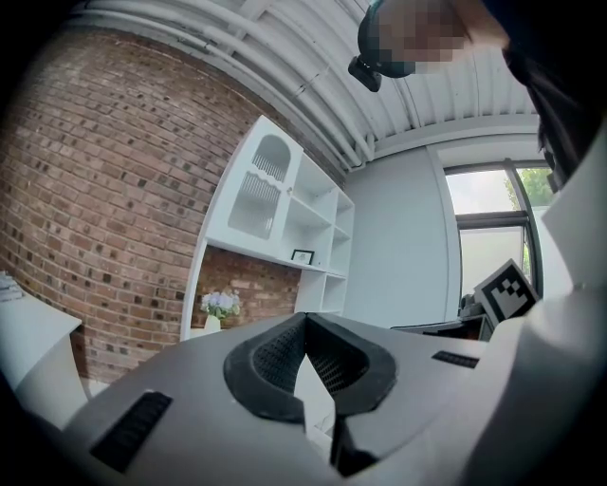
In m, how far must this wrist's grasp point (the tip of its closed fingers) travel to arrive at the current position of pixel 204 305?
0.590

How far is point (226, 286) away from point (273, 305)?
0.361 m

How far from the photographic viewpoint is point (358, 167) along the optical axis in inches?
57.95

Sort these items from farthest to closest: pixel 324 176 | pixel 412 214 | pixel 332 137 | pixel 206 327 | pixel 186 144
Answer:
pixel 332 137
pixel 412 214
pixel 324 176
pixel 186 144
pixel 206 327

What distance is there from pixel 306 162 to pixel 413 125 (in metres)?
1.483

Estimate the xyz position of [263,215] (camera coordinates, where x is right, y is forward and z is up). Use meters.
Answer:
(-0.162, 0.564, 0.102)

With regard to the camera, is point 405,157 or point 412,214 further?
point 405,157

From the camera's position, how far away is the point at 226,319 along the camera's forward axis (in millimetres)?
691

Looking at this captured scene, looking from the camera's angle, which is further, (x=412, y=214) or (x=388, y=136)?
(x=388, y=136)

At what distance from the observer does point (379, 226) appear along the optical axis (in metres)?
1.284

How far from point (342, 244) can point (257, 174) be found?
2.786 ft

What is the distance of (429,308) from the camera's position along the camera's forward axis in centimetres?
81.2

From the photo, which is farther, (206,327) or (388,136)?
(388,136)

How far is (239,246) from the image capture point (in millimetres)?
479

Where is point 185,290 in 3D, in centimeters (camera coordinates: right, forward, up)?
(-57.9, 56.5, -24.7)

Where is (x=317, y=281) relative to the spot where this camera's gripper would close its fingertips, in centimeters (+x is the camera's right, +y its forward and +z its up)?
(8.3, 78.5, -20.8)

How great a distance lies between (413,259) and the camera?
1.001 meters

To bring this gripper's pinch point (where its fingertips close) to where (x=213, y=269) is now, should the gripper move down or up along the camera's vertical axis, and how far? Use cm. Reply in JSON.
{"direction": "down", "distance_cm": 9.6}

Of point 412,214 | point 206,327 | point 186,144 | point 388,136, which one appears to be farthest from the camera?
point 388,136

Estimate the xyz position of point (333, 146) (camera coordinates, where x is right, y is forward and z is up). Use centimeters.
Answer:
(30.8, 128.3, 96.0)

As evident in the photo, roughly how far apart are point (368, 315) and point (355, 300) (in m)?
0.183

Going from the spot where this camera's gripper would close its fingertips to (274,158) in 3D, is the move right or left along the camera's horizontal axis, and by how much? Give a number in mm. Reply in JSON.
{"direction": "left", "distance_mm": 141}

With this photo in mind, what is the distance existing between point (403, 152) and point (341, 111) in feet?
3.006

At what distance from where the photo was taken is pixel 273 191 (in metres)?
0.602

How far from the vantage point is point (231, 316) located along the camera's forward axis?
716 millimetres

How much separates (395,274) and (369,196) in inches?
33.86

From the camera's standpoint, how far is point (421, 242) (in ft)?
3.251
